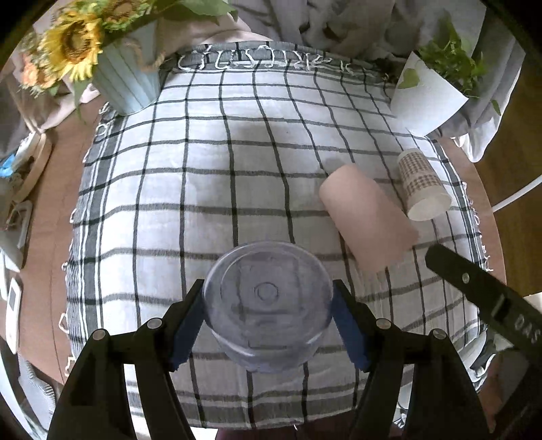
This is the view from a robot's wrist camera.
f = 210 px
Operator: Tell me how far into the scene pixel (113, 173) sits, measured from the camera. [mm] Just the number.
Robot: 230
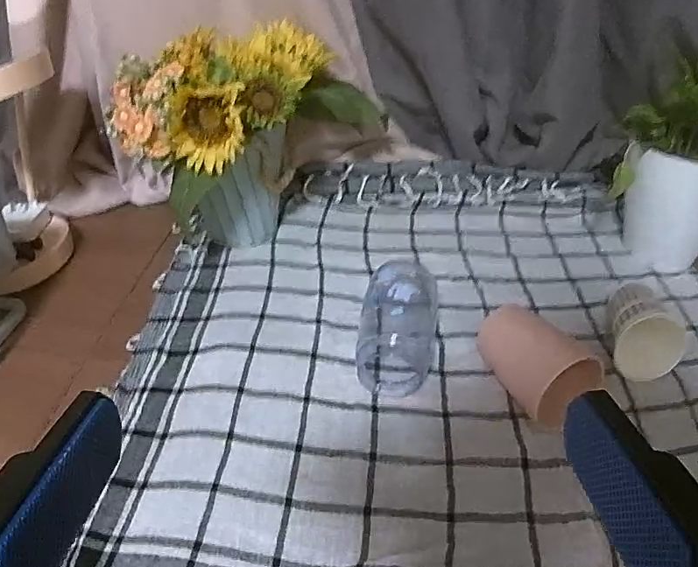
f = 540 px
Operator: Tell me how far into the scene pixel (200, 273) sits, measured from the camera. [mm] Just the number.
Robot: 637
